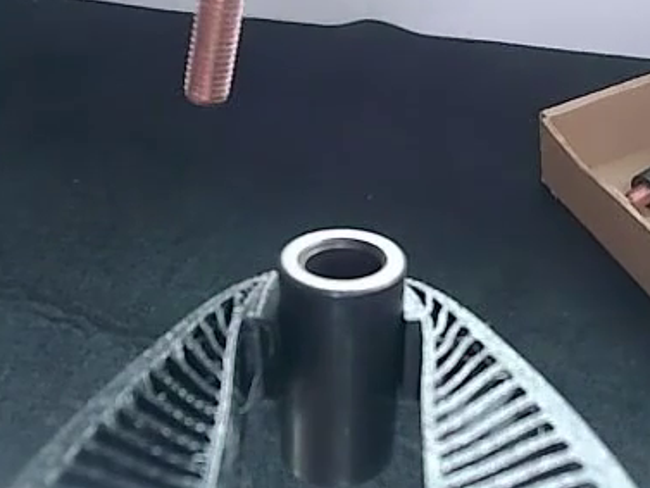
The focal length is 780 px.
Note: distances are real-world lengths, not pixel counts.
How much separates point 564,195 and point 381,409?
27.0cm

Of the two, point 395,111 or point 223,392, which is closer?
point 223,392

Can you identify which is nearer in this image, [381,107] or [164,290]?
[164,290]

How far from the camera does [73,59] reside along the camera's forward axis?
2.047 feet

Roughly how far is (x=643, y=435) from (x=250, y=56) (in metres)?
0.390

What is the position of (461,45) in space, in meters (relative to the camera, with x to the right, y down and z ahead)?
(0.094, -0.136, 0.526)

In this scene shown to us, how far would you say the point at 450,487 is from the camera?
9.1 cm

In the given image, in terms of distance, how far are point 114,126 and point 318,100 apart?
139 mm

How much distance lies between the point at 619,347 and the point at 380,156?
0.180 m

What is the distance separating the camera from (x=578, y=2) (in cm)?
46.4

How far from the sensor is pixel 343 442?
13.0 centimetres

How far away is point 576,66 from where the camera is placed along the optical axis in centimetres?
47.8

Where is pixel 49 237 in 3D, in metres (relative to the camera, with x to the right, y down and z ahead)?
(-0.154, -0.004, 0.447)

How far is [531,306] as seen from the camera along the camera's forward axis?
13.40 inches

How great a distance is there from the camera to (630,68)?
463mm

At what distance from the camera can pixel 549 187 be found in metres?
0.387

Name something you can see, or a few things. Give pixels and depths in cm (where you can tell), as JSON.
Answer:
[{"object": "bolt", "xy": [221, 7]}, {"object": "black cylindrical sleeve", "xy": [342, 369], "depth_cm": 12.3}]

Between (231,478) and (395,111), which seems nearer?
(231,478)
